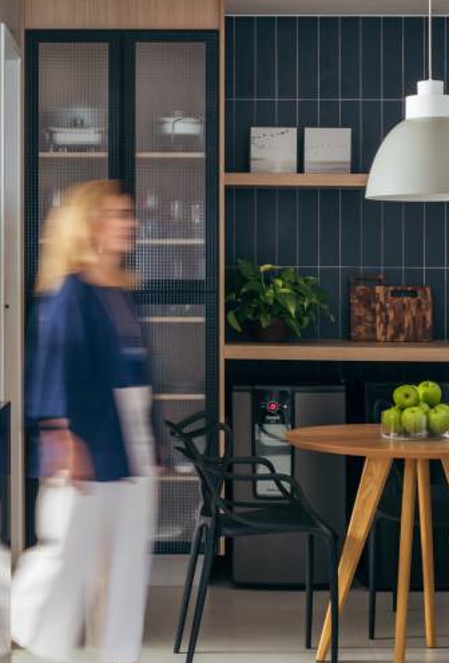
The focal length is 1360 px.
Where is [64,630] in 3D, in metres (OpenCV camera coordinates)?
(-0.52, 0.97, 4.47)

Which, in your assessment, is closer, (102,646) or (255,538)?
(102,646)

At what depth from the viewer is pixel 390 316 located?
6.44 m

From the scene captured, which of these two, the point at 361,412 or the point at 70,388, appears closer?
the point at 70,388

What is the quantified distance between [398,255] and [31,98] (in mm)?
1943

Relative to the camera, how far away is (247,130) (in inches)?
259

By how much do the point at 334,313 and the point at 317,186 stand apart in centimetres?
63

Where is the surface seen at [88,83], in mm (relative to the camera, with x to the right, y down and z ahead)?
(-601, -1098, 5993)

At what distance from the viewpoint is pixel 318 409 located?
236 inches

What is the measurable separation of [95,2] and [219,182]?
974 mm

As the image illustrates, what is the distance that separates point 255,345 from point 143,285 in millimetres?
570

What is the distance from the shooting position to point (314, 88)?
21.6 feet

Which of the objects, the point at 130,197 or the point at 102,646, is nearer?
the point at 102,646

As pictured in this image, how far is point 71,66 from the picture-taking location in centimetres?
599

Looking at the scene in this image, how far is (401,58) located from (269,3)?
0.76 metres

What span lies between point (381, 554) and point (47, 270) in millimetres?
2524

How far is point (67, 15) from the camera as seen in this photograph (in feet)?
19.6

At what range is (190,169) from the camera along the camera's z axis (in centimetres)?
604

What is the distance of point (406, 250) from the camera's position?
6627 millimetres

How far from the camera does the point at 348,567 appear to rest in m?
4.71

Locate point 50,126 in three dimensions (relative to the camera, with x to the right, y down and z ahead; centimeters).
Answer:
(-77, -90, 596)
